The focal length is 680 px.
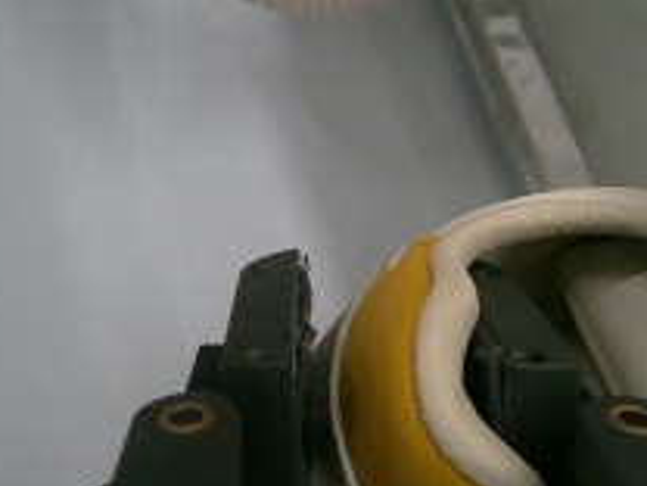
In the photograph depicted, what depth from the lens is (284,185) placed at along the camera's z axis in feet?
0.609

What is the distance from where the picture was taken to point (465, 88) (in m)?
0.205

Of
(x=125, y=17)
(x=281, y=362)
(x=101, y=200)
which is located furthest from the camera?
(x=125, y=17)

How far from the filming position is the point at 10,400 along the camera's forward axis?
156 mm

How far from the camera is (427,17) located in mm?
214

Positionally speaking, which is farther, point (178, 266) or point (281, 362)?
point (178, 266)

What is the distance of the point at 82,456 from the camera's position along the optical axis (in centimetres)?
15.3

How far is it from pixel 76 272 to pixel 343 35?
0.345 ft

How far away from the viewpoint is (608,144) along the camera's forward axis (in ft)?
0.658

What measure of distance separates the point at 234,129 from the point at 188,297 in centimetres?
5.1

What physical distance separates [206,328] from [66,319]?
34mm

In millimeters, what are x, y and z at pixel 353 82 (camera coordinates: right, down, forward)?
(9, -47, 201)

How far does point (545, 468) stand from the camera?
7.5cm

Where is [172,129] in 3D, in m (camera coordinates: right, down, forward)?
(-0.042, -0.031, 0.189)

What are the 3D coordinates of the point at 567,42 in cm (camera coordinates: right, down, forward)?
(7.6, -6.2, 21.4)

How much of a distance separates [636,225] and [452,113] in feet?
0.333

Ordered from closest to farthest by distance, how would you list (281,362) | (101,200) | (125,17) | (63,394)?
(281,362)
(63,394)
(101,200)
(125,17)

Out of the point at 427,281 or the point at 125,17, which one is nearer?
the point at 427,281

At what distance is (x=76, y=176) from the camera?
0.180 m

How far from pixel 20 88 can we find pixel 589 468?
0.583 ft

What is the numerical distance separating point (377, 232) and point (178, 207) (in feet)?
0.176

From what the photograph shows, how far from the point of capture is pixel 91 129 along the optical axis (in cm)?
18.6

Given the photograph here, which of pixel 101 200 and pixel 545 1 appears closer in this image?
pixel 101 200
